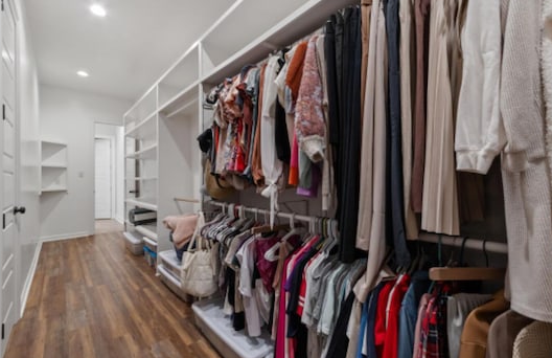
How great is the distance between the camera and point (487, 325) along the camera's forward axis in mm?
610

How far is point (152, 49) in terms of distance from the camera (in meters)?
3.20

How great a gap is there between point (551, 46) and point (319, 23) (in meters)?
1.03

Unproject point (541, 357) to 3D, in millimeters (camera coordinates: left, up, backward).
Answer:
(-604, -407, -541)

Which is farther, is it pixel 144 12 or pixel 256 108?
pixel 144 12

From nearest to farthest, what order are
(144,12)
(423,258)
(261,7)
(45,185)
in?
(423,258) → (261,7) → (144,12) → (45,185)

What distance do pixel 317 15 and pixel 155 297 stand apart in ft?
8.78

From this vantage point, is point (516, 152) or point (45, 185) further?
point (45, 185)

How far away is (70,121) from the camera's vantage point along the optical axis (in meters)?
4.55

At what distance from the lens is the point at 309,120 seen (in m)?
0.94

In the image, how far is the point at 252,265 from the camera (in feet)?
4.56

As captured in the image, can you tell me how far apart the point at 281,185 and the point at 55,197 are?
5216 millimetres

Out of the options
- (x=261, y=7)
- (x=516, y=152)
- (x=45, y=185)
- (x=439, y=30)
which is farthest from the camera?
(x=45, y=185)

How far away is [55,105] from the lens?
14.5ft

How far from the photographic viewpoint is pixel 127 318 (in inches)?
78.5

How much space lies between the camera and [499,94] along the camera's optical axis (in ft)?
1.78

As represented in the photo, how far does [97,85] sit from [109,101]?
611 mm

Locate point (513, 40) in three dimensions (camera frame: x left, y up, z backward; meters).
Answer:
(-0.52, 0.30, -0.53)

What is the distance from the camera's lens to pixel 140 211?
3.82 m

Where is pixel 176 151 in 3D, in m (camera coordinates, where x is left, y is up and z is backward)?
(1.22, 0.34, -2.97)

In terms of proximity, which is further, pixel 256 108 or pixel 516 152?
pixel 256 108

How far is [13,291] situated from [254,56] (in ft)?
8.15

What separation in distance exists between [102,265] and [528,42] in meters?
4.15
